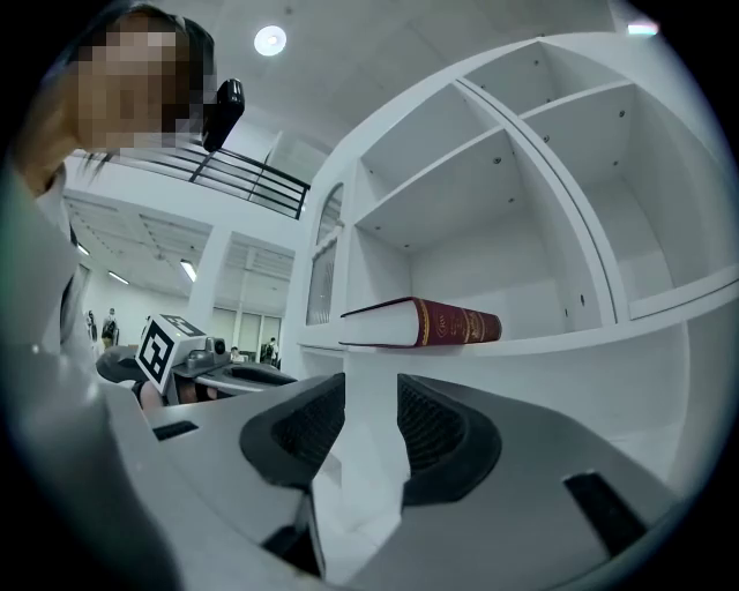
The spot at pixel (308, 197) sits 225.6 centimeters from the camera.
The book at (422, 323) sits 14.4 centimeters from the camera.
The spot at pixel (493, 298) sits 35.9 centimeters from the camera.
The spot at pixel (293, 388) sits 8.1 centimeters from the camera.
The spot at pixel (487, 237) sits 39.1 centimeters from the camera.
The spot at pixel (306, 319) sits 54.3 centimeters from the camera.
